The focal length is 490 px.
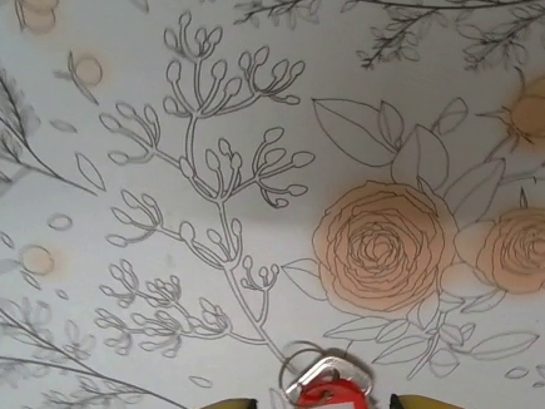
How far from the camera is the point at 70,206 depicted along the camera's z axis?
138 millimetres

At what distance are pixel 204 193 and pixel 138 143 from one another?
0.070 feet

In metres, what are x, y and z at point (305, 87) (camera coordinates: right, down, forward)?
(0.008, -0.030, 0.126)

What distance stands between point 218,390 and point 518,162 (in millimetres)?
110

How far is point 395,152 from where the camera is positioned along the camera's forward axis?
0.13 m

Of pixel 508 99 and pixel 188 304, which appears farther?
pixel 188 304

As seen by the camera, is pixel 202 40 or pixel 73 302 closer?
pixel 202 40

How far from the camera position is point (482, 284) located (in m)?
0.14

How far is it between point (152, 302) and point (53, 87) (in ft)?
0.21

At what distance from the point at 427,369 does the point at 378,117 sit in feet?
0.25

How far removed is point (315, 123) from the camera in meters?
0.13

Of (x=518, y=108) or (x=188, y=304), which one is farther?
(x=188, y=304)

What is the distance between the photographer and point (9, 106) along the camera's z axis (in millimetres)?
133

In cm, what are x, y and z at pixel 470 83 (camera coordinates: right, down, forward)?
(5.1, -3.1, 12.2)

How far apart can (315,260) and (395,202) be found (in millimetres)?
27

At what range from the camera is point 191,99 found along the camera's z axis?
12.9 centimetres

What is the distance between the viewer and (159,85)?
0.13m

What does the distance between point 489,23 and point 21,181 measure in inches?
5.03

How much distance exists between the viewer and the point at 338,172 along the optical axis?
0.428 feet

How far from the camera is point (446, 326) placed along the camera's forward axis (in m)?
0.14

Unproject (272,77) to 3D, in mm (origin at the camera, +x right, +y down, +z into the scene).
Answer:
(0, -32, 126)
